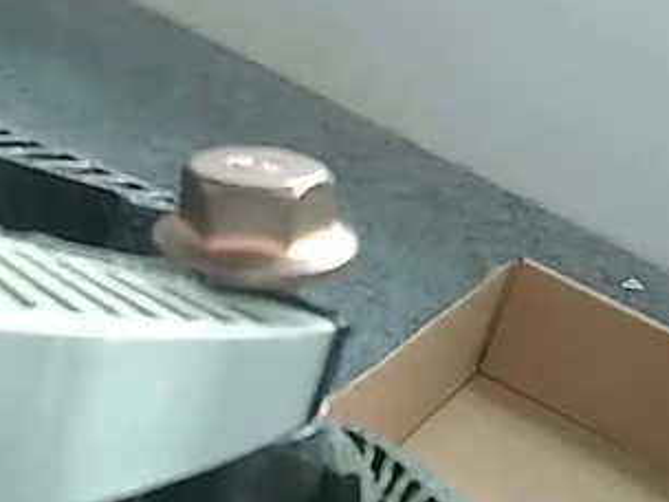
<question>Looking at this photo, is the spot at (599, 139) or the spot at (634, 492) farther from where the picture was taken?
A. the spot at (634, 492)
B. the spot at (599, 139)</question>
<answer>B</answer>
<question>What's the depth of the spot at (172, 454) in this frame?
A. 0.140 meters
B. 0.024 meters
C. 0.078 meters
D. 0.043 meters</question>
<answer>C</answer>
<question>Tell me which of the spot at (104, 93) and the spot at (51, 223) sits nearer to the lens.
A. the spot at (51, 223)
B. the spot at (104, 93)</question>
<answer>A</answer>
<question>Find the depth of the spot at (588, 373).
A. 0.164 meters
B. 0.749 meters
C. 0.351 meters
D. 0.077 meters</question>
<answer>C</answer>
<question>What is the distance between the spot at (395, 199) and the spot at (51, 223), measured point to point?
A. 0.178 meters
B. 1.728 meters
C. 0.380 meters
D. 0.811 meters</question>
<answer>C</answer>
